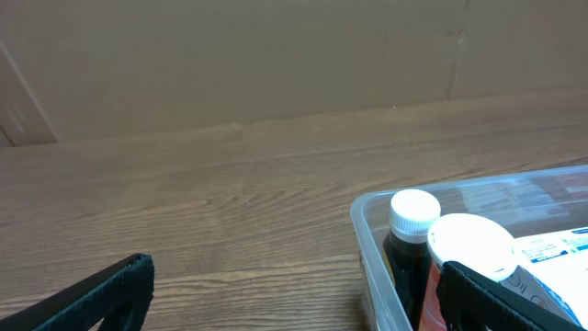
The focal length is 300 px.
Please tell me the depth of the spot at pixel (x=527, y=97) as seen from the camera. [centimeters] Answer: roughly 59.4 cm
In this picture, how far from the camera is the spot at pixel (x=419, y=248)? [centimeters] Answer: roughly 18.0 cm
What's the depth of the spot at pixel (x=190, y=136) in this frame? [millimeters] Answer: roughly 569 mm
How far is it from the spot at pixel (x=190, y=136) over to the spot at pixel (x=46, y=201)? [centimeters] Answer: roughly 24.0 cm
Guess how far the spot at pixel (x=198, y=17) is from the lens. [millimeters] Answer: roughly 502 mm
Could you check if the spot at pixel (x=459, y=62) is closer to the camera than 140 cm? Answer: yes
